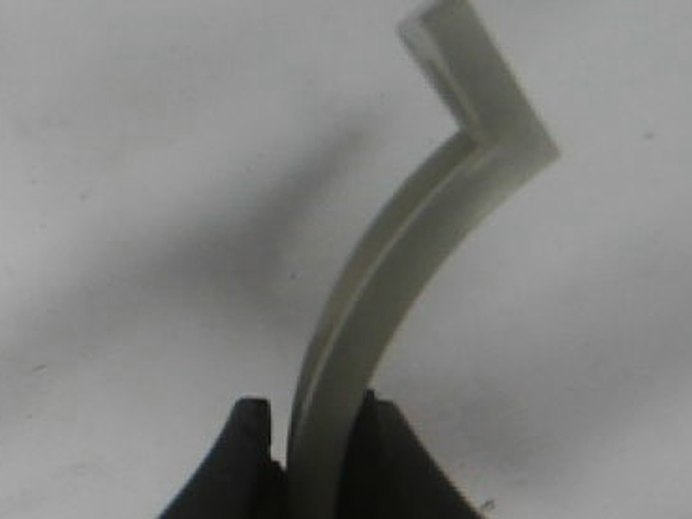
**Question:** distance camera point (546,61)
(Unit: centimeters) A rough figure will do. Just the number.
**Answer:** 19

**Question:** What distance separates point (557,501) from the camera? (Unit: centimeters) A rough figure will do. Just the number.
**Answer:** 20

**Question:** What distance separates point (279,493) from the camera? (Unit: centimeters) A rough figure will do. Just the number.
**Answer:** 12

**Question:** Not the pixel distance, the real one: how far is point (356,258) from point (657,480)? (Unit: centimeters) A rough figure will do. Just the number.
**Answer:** 8

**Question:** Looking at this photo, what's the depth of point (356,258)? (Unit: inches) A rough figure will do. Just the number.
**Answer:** 7

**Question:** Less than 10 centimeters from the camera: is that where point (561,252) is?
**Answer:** Nope.

